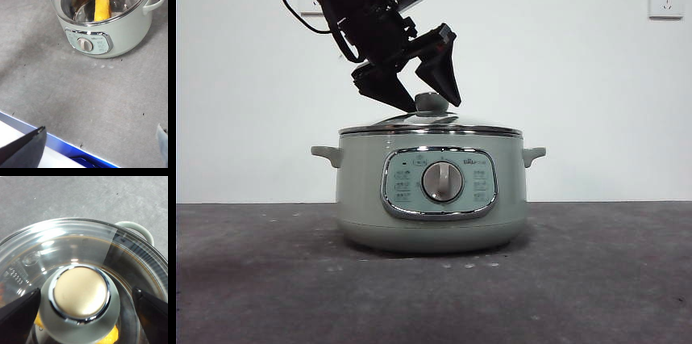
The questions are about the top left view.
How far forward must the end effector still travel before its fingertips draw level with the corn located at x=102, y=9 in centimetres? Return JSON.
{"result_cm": 40.5}
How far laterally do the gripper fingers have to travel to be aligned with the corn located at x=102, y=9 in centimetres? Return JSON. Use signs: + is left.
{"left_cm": 0.6}
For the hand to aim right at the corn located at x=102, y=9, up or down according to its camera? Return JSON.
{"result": "up"}
